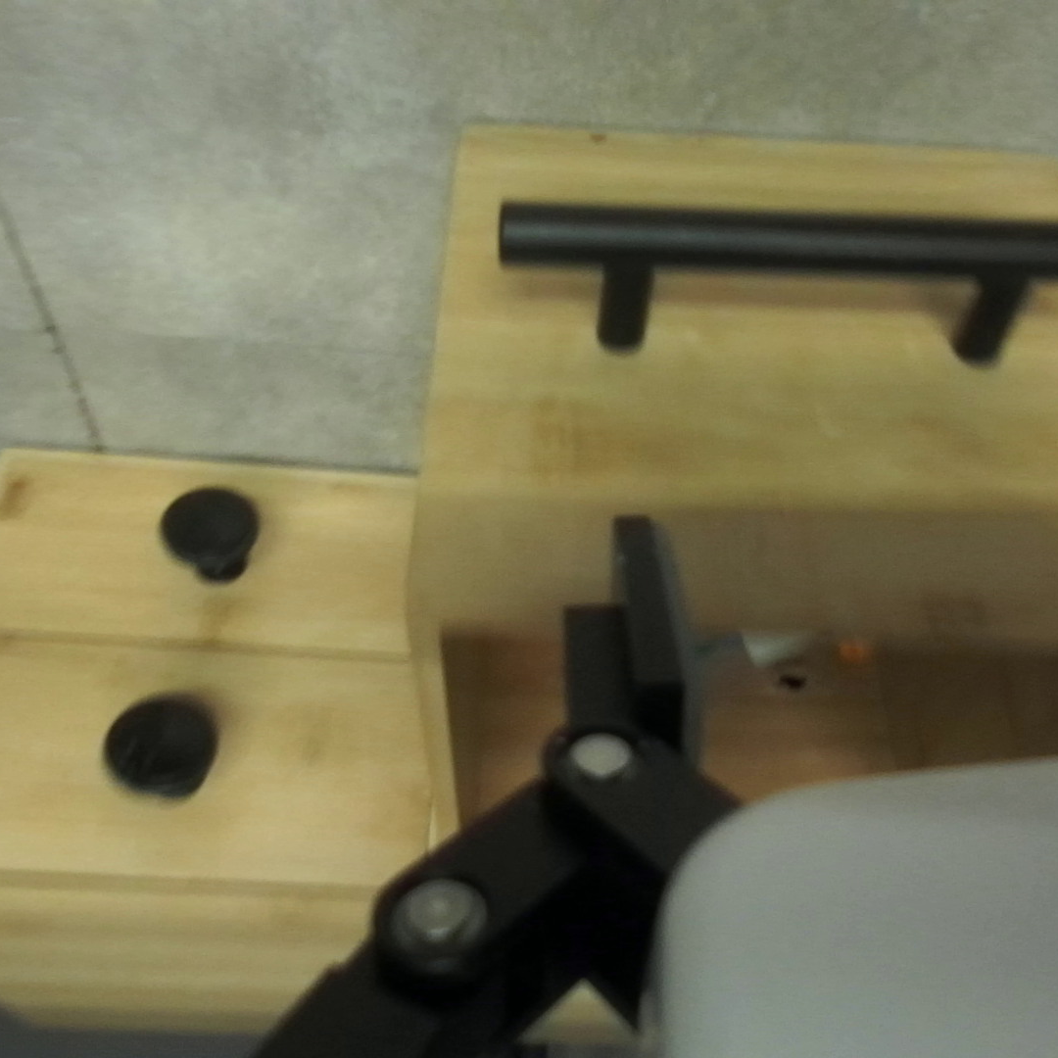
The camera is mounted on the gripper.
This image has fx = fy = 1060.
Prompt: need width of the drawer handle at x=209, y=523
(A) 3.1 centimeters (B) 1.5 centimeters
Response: A

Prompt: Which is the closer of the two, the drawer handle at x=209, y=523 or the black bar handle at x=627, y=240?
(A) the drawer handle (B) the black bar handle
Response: B

